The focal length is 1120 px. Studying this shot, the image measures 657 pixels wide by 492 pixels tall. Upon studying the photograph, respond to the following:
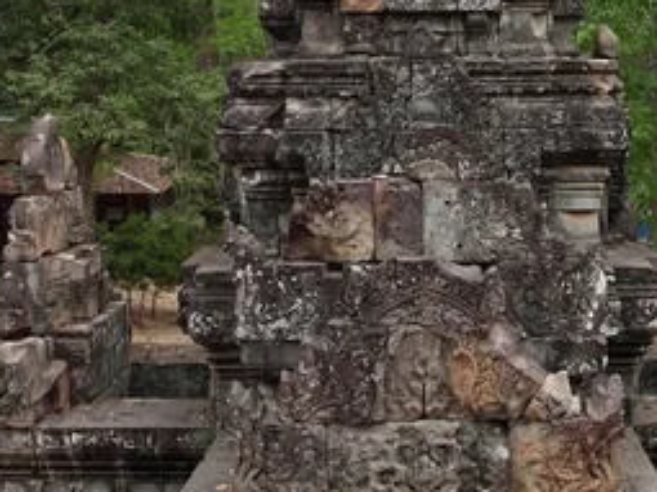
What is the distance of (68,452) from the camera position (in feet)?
23.2

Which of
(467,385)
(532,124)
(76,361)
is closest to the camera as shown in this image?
(467,385)

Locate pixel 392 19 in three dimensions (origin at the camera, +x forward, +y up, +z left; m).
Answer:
(6.94, 1.42, -0.41)

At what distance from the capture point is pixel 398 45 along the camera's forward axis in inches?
269

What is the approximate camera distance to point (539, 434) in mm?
4989

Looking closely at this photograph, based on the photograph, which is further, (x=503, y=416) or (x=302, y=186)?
(x=302, y=186)

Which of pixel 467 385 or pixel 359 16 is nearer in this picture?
pixel 467 385

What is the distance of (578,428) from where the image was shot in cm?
497

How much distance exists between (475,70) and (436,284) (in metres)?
2.17

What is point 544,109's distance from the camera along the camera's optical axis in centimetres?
660

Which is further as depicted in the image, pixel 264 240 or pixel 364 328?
pixel 264 240

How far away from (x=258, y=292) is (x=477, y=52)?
2.21m

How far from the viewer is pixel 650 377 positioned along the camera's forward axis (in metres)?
8.90

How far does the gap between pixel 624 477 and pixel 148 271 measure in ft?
53.0

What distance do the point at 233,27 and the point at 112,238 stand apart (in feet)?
15.0

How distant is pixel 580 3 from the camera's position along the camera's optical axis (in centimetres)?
750

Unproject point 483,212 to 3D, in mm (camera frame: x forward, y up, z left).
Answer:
(5440, 165, -762)

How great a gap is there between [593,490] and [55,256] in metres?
4.84

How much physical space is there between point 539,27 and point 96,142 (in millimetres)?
12397

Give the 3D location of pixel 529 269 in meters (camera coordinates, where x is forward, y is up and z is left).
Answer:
(5.34, -0.11, -0.97)

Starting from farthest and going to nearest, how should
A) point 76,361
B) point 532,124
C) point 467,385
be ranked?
point 76,361 > point 532,124 > point 467,385

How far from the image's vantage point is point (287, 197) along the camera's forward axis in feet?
22.3

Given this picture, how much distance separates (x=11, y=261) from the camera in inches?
318
